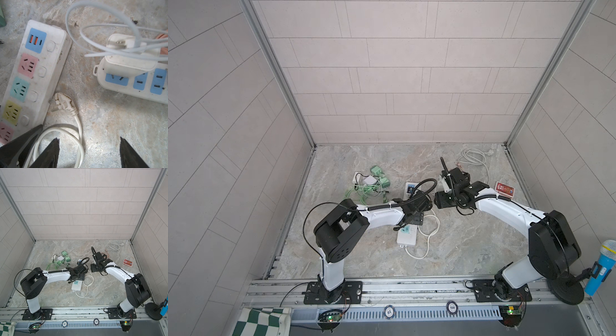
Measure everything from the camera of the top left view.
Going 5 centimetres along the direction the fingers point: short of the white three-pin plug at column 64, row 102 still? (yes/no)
Yes.
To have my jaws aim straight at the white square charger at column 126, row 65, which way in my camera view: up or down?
Up.
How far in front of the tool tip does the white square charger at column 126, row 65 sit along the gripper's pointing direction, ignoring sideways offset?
2.5 centimetres.
